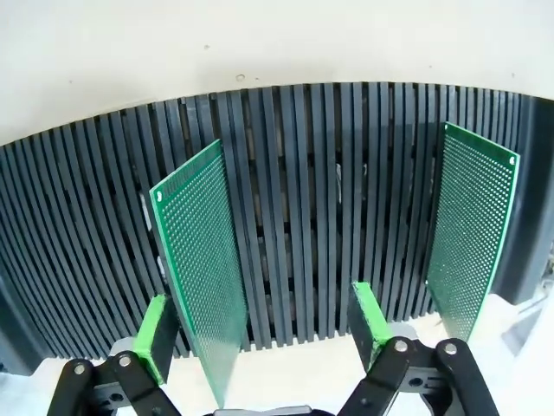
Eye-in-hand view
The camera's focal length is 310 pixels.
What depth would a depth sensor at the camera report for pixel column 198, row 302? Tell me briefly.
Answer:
Depth: 12.5 cm.
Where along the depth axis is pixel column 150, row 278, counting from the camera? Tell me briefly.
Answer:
18.2 cm or so.
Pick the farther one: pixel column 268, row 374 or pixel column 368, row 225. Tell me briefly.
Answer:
That's pixel column 268, row 374.
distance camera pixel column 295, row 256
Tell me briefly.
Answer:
Roughly 18.9 cm from the viewpoint.
